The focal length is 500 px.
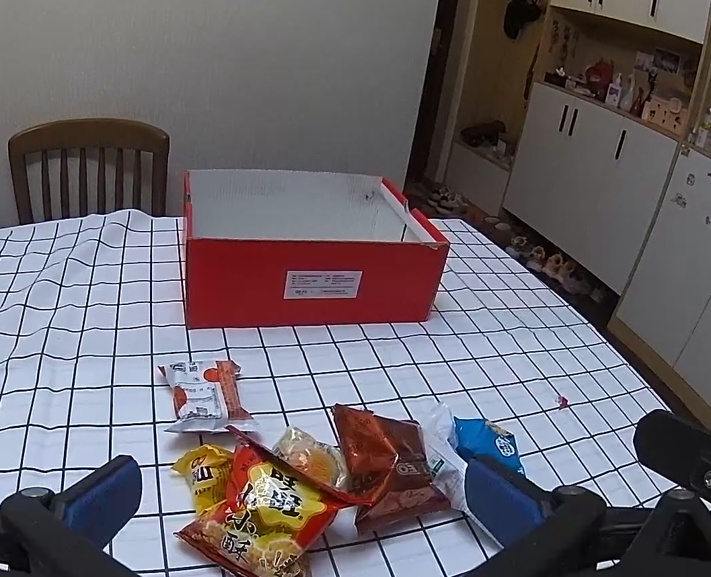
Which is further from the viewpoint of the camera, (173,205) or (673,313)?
(673,313)

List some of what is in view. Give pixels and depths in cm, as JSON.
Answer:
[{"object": "small yellow packet", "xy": [202, 475], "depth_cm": 31.0}]

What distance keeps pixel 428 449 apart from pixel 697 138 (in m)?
2.125

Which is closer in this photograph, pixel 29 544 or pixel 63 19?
pixel 29 544

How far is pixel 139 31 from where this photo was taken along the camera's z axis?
3.492 ft

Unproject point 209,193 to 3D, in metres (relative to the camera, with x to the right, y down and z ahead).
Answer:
(-0.188, -0.128, 0.632)

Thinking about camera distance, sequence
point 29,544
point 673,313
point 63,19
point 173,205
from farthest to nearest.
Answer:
point 673,313 > point 173,205 > point 63,19 > point 29,544

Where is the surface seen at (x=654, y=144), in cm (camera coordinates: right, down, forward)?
(133.3, -66.6, 189.1)

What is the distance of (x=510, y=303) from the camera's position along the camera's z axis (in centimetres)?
67.8

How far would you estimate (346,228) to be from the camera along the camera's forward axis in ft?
2.369

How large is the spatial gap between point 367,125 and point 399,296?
3.411ft

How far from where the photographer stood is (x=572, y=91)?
233.8 centimetres

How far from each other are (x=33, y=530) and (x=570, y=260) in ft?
8.971

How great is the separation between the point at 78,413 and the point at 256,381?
16.6 centimetres

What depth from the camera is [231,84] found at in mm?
1243

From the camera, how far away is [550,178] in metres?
2.504

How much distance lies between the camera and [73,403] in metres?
0.379

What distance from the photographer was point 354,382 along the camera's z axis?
1.564ft
